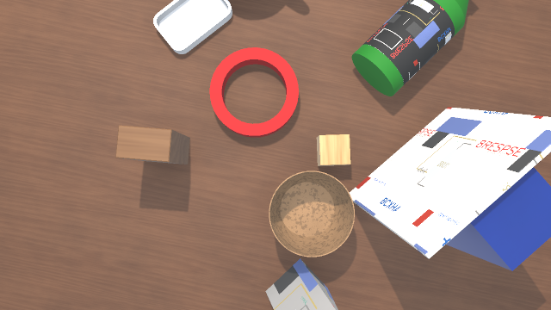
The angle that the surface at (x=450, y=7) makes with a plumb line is 79 degrees.
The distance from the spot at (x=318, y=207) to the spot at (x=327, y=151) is 0.07 meters.
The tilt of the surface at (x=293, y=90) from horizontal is 0 degrees.
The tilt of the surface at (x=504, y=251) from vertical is 90 degrees.
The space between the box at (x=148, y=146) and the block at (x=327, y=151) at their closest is 0.15 meters.
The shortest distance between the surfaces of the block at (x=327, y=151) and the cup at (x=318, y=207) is 0.01 meters.
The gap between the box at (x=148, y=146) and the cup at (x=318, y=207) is 0.11 meters.
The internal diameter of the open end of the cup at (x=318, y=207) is 0.09 meters.
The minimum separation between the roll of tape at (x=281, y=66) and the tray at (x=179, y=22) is 0.04 meters.
